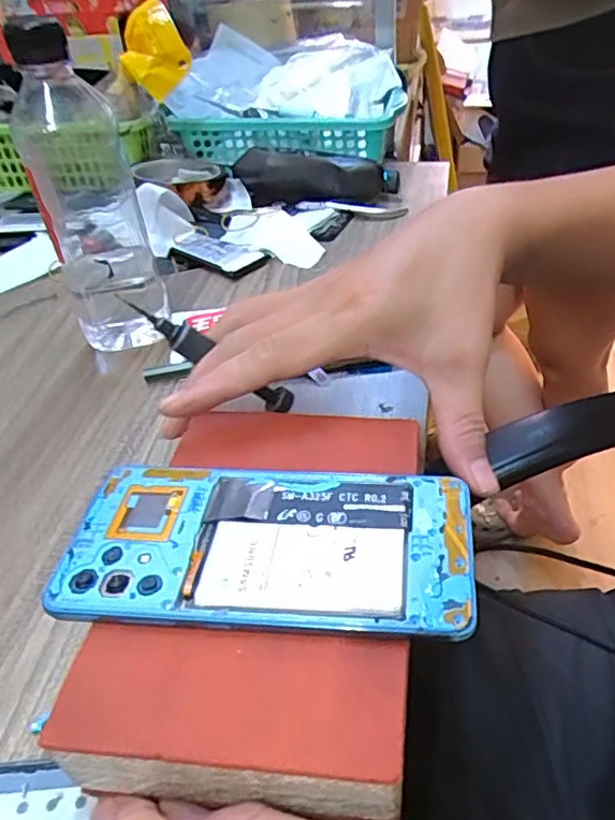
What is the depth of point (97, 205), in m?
0.37
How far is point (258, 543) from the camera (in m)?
0.24
